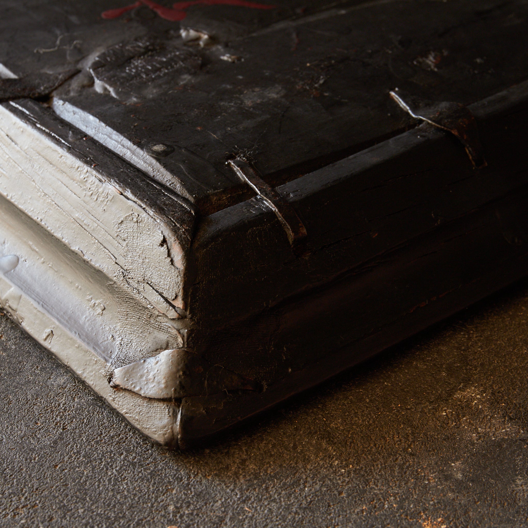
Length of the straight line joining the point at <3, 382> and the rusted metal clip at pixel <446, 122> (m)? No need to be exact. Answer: 0.16 meters
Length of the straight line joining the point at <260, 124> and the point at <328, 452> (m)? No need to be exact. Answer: 0.10 meters
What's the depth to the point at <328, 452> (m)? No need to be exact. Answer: Its depth is about 0.26 meters.
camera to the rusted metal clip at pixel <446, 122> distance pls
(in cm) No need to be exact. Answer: Estimated at 30 centimeters.
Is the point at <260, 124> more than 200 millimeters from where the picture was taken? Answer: Yes
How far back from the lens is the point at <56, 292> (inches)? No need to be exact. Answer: 11 inches.
